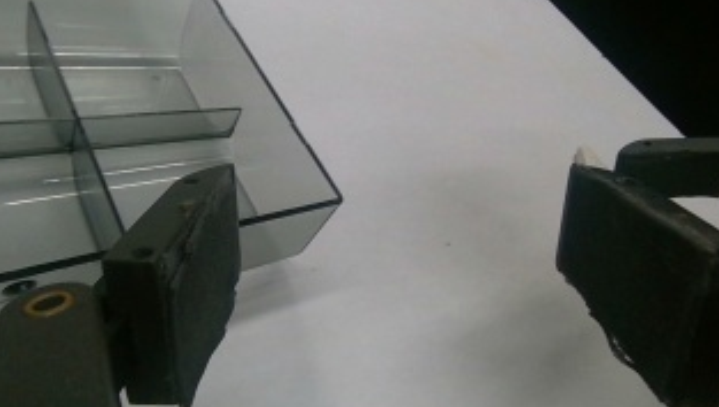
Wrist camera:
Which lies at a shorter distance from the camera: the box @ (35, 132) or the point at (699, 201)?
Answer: box @ (35, 132)
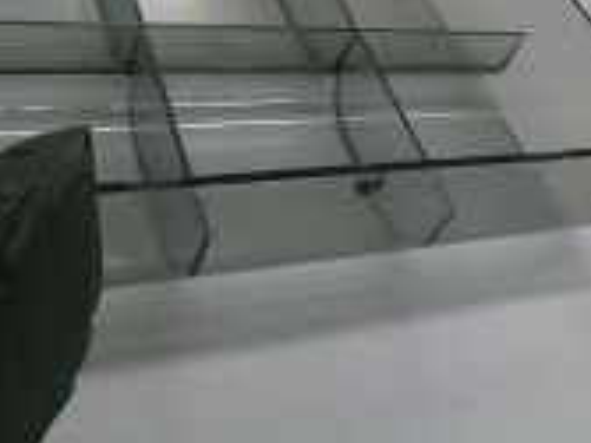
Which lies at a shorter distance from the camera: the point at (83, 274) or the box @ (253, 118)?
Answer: point at (83, 274)
